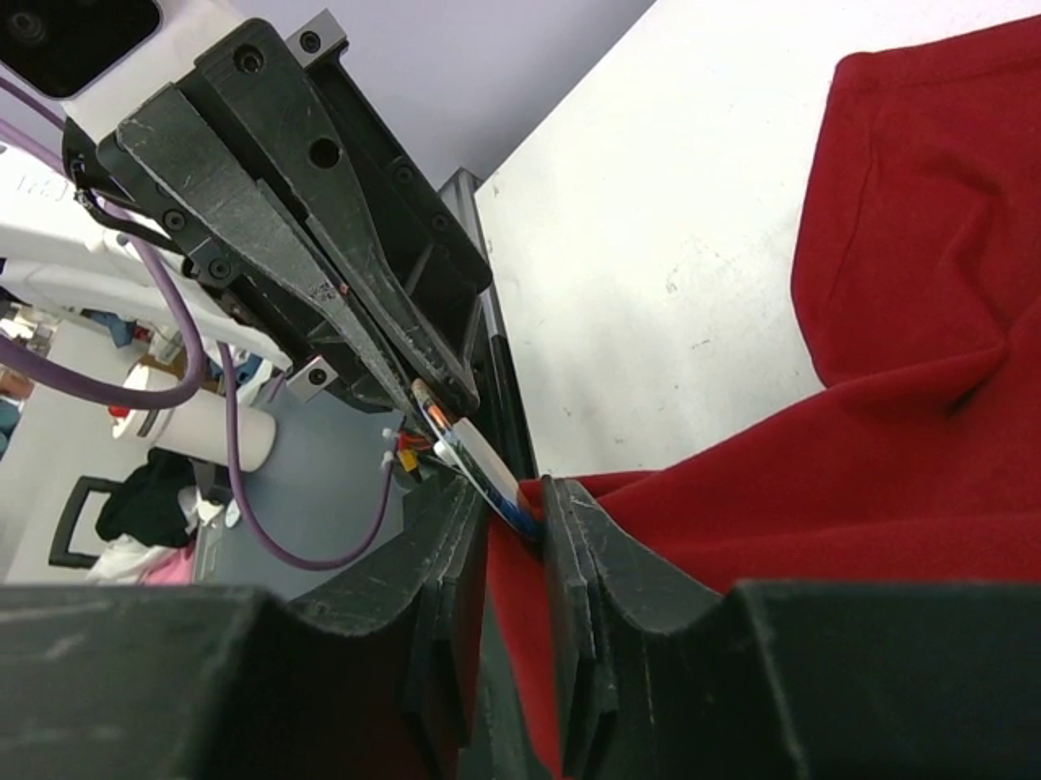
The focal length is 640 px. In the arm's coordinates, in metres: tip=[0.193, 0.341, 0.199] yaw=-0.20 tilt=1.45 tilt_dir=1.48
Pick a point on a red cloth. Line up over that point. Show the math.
Red cloth: at (901, 475)
Spot straight below the gripper: (504, 468)
Offset right in the picture ≈ 0.049 m
Offset up in the picture ≈ 0.037 m
Picture right, in the arm's axes = (cos(yaw), sin(yaw)) = (cos(-0.20), sin(-0.20)) = (0.980, -0.199)
Picture up, in the arm's axes = (-sin(yaw), cos(yaw)) = (0.199, 0.980)
Move = offset right × picture right + offset up × picture up = 0.049 × (0.980, -0.199) + 0.037 × (0.199, 0.980) = (0.055, 0.027) m
Target = tip + move = (0.193, 0.341) + (0.055, 0.027) = (0.248, 0.368) m
Distance to move = √(0.055² + 0.027²) = 0.061 m
Already lined up (within 0.02 m)? 0.061 ≥ 0.02, so no
